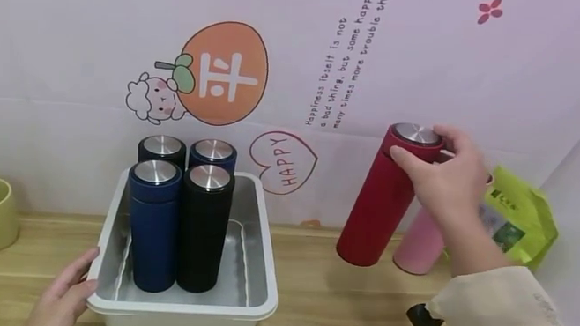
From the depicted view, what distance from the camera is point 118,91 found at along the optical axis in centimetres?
58.1

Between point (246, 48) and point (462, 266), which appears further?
point (246, 48)

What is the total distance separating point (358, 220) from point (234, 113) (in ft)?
0.81

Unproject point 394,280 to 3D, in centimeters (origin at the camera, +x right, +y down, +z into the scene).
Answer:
(17.3, 21.8, 71.4)

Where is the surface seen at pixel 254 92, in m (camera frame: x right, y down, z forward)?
(-0.051, -0.111, 0.611)

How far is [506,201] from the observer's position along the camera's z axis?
71.2 centimetres

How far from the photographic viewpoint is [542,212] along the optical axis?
0.65m

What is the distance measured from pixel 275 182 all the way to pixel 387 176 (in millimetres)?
228

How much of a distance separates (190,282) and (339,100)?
0.37m

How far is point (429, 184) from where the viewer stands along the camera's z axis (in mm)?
455

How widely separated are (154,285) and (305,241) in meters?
0.28

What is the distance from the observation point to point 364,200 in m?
0.57

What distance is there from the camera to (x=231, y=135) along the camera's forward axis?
2.145 ft

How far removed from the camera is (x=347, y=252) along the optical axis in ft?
1.99

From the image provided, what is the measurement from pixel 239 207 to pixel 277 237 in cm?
8.8

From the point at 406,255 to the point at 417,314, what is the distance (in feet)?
0.99

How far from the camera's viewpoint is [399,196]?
0.55m

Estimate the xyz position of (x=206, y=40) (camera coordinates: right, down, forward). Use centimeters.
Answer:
(-10.9, -17.5, 55.7)

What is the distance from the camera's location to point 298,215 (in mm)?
799
